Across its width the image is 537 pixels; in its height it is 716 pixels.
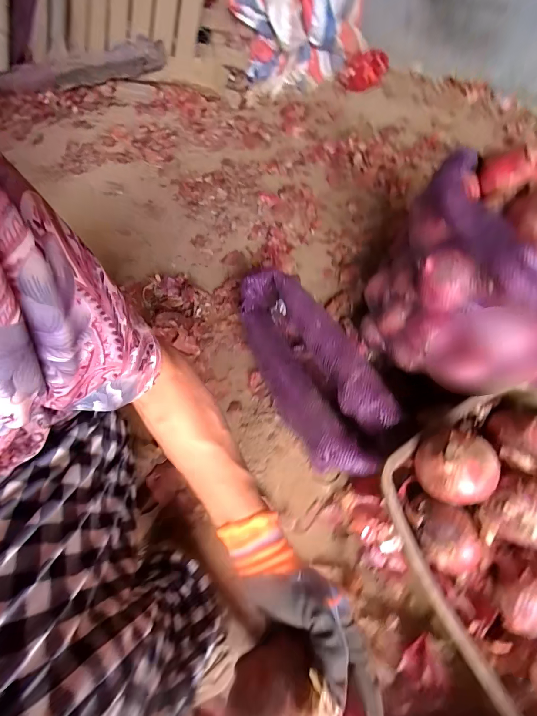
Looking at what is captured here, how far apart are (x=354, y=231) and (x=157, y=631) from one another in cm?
98.5

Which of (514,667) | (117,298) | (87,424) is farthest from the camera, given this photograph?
(514,667)

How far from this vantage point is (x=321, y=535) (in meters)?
0.53

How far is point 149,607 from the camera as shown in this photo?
0.916ft

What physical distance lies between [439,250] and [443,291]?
65mm

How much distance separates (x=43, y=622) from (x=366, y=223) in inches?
40.67

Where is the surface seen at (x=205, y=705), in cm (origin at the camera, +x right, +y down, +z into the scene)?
(-7.8, 42.6, 37.8)

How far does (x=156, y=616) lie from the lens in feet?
0.92

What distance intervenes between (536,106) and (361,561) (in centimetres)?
167.3

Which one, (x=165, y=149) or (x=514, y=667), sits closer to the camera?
(x=514, y=667)

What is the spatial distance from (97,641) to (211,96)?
1.82 m

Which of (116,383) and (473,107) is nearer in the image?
(116,383)

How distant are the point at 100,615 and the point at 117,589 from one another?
0.110 ft

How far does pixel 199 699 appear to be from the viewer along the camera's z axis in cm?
37.9

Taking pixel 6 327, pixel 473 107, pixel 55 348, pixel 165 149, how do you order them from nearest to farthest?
1. pixel 6 327
2. pixel 55 348
3. pixel 165 149
4. pixel 473 107

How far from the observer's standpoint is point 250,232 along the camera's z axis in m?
1.00

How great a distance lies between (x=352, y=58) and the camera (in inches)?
60.14

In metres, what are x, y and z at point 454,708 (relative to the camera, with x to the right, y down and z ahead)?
(0.240, 0.454, 0.412)

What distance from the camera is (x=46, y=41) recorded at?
165.0 centimetres

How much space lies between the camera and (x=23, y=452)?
0.724 feet

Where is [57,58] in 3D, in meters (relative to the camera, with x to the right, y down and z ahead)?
(-1.000, -1.400, 1.647)

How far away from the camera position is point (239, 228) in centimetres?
101.0

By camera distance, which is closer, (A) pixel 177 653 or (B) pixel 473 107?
(A) pixel 177 653
